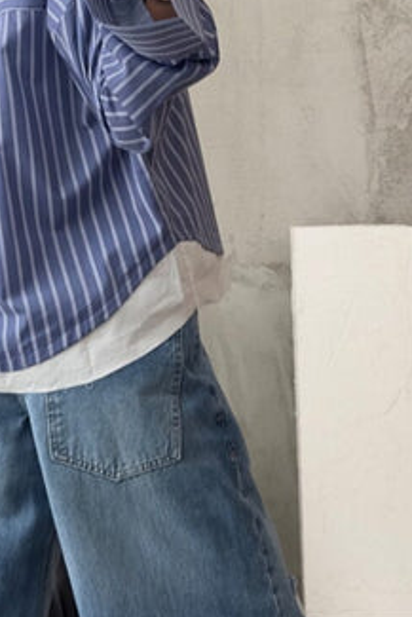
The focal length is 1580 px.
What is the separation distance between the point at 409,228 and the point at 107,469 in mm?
2288

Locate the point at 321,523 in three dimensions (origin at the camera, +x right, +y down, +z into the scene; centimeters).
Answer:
(27, 51, 381)

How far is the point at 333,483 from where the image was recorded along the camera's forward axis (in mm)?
3798

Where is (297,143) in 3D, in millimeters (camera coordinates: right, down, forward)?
(240, -433, 4128)

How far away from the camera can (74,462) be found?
1607 millimetres

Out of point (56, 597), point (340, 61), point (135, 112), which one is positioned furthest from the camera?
point (340, 61)

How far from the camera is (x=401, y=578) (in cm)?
380

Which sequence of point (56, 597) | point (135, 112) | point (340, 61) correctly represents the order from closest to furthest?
1. point (135, 112)
2. point (56, 597)
3. point (340, 61)

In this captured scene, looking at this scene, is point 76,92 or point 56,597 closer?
point 76,92

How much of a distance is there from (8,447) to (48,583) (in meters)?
0.19

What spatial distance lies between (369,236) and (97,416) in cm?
228

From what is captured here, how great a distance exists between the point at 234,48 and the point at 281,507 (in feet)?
4.00

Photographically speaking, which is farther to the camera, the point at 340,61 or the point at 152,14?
the point at 340,61

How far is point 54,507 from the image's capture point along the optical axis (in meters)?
1.62

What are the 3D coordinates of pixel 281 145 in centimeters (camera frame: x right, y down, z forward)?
(20, -43, 413)

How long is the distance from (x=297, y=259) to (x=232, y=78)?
586 millimetres

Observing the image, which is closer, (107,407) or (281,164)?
(107,407)

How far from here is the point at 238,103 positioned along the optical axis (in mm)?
4112

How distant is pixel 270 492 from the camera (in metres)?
4.23

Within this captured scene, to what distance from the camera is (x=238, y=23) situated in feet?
13.4

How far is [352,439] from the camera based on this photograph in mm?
3782

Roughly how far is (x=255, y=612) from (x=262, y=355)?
256 cm

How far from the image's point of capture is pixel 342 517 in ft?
12.5
